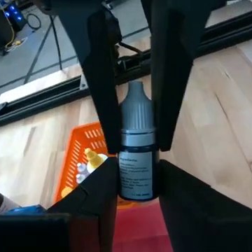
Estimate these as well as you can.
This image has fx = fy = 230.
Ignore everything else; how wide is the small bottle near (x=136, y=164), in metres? 0.013 m.
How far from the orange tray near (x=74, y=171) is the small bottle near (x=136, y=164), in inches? 10.8 in.
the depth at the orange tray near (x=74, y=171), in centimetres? 34.8 cm.
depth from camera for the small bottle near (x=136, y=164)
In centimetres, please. 8.9 cm.
